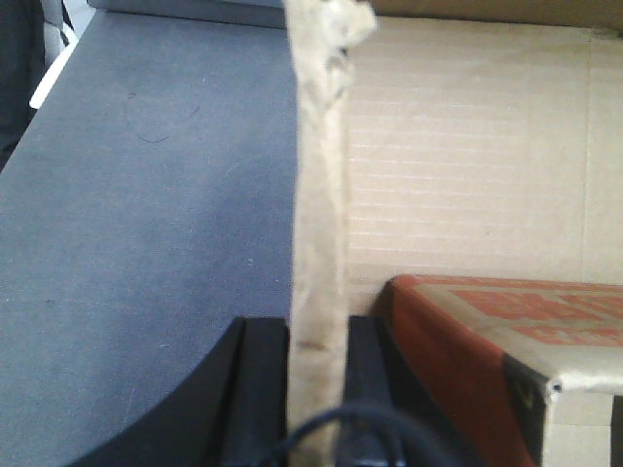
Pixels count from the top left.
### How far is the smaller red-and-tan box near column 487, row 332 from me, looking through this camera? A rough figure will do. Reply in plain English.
About 6 inches from the camera.

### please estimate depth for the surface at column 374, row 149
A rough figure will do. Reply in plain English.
Close to 11 inches.

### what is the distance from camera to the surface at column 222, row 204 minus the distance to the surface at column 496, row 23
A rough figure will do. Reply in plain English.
Around 14 inches, I think.

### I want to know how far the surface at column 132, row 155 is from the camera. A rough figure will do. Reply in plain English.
Around 26 inches.

